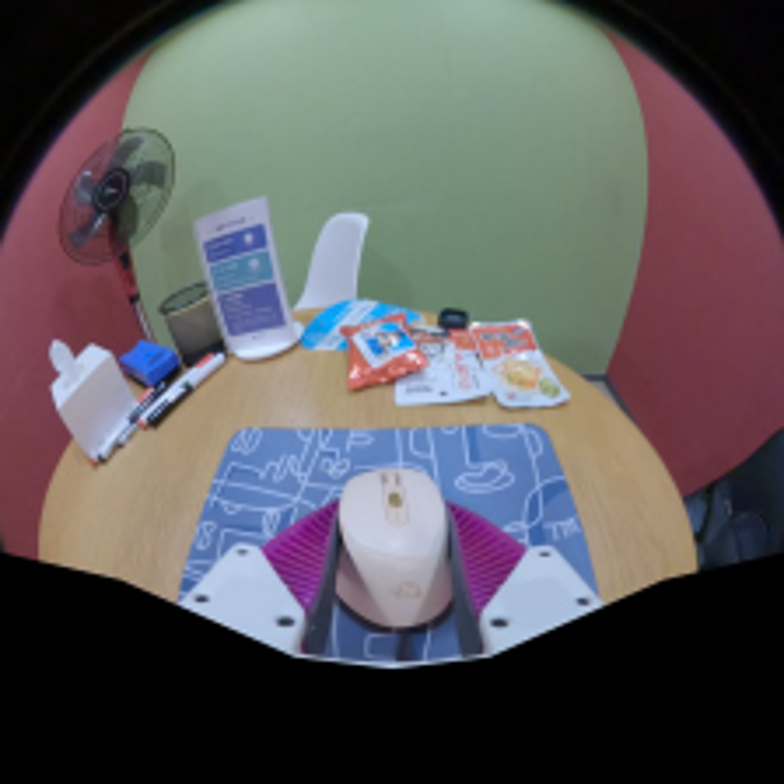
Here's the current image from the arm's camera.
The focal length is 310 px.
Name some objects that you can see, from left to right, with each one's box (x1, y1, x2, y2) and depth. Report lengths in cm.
1. blue whiteboard eraser: [119, 340, 178, 385]; 32.1 cm
2. blue mouse pad: [178, 424, 598, 662]; 23.2 cm
3. white sign stand: [192, 196, 304, 360]; 29.6 cm
4. white plastic chair: [294, 214, 371, 312]; 74.9 cm
5. orange snack packet: [340, 312, 427, 392]; 33.1 cm

